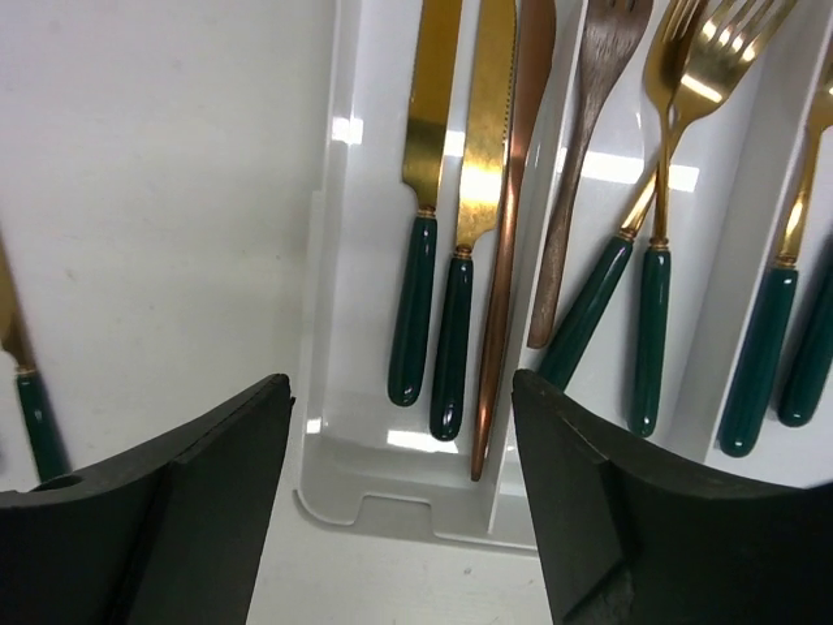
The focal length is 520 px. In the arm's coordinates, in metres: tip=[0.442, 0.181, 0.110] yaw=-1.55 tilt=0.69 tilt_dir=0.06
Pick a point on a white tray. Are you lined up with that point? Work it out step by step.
White tray: at (374, 468)
Where the gripper would land if lowered straight down: (412, 331)
Gap right in the picture: about -0.019 m
Gap up in the picture: about -0.068 m
Picture right, in the arm's axes = (cos(yaw), sin(yaw)) = (cos(-1.55), sin(-1.55)) = (0.021, -1.000)
Picture up, in the arm's axes = (-sin(yaw), cos(yaw)) = (1.000, 0.021)
Move = gap right * picture right + gap up * picture up = -0.019 * (0.021, -1.000) + (-0.068) * (1.000, 0.021) = (-0.068, 0.018) m
New position = tip + move = (0.442, 0.181) + (-0.068, 0.018) = (0.374, 0.199) m
Distance to move = sqrt((-0.068)^2 + 0.018^2) = 0.070 m
Lined up (within 0.02 m)? 0.070 >= 0.02, so no
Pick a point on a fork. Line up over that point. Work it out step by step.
Fork: at (614, 22)
Where the gripper would land if lowered straight down: (412, 331)
Gap right in the picture: about 0.077 m
Gap up in the picture: about 0.117 m
Picture right, in the arm's axes = (cos(yaw), sin(yaw)) = (cos(-1.55), sin(-1.55)) = (0.021, -1.000)
Picture up, in the arm's axes = (-sin(yaw), cos(yaw)) = (1.000, 0.021)
Move = gap right * picture right + gap up * picture up = 0.077 * (0.021, -1.000) + 0.117 * (1.000, 0.021) = (0.119, -0.075) m
New position = tip + move = (0.442, 0.181) + (0.119, -0.075) = (0.561, 0.106) m
Distance to move = sqrt(0.119^2 + (-0.075)^2) = 0.141 m
Lined up before moving (within 0.02 m)? 0.141 >= 0.02, so no
